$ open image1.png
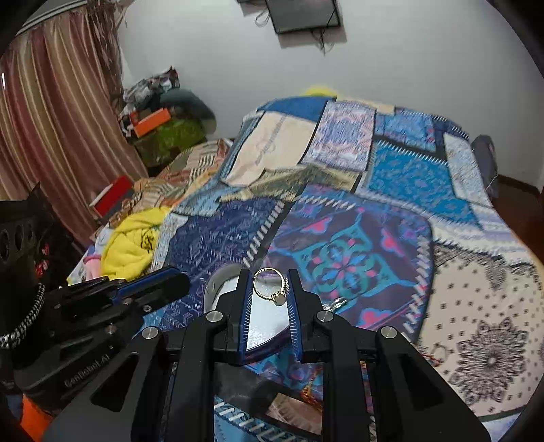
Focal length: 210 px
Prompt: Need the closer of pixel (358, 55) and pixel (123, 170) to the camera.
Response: pixel (358, 55)

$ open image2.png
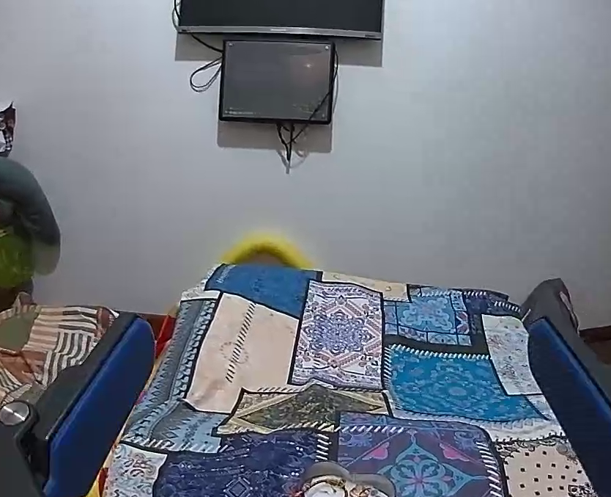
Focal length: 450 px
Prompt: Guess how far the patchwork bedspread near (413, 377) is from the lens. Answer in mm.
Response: 804

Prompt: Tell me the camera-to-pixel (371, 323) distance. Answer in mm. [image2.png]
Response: 931

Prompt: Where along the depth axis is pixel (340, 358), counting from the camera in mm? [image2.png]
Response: 839

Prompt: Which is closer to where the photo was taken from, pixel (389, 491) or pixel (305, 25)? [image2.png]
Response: pixel (389, 491)

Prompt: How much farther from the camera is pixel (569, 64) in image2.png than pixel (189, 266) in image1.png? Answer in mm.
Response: 1245

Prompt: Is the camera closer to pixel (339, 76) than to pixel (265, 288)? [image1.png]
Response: no

